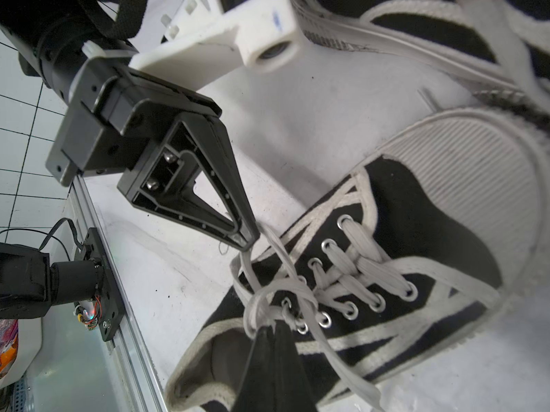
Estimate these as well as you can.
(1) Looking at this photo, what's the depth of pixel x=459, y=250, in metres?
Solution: 0.104 metres
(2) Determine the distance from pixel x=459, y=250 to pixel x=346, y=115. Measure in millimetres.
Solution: 115 millimetres
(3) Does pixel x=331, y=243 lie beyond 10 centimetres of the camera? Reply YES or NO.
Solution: YES
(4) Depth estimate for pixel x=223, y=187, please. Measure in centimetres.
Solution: 12.6 centimetres
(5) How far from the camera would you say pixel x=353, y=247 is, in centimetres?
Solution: 12.4 centimetres
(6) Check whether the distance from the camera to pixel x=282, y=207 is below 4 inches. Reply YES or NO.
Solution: NO
